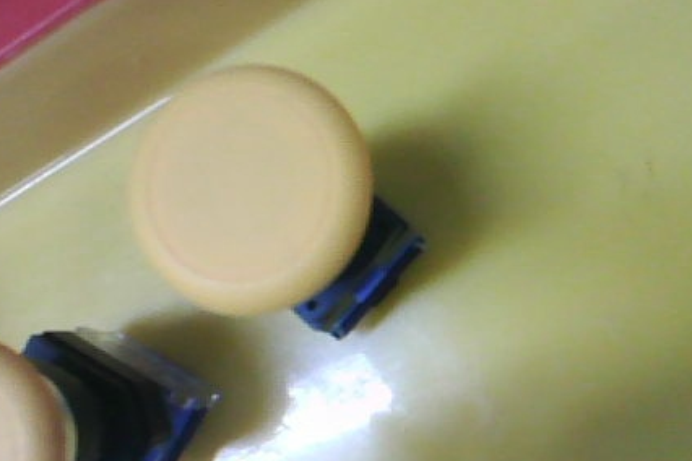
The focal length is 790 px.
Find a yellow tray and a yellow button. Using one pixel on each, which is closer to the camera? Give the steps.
Yellow tray: at (634, 158), depth ≈ 18.7 cm
Yellow button: at (252, 182), depth ≈ 12.5 cm
Depths: 12.5 < 18.7
Answer: yellow button
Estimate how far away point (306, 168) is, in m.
0.124
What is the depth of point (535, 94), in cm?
19.1
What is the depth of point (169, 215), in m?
0.126
